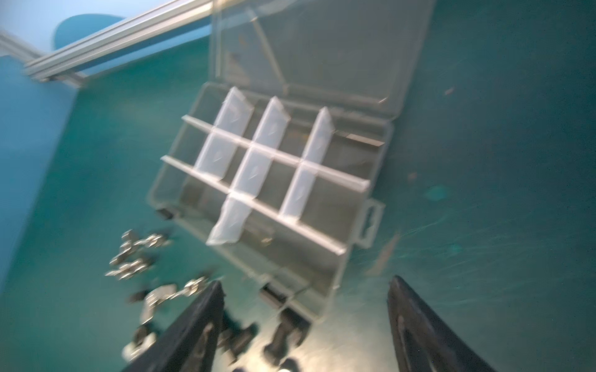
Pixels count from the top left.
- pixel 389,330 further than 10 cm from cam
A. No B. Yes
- B
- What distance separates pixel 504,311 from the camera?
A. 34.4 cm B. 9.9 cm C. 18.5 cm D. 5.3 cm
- C
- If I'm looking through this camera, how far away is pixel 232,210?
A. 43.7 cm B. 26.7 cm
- B
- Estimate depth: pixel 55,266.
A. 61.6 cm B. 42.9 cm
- B
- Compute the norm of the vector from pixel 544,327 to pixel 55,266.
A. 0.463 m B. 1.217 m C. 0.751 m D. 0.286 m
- C
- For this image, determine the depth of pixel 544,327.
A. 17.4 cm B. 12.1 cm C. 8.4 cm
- A
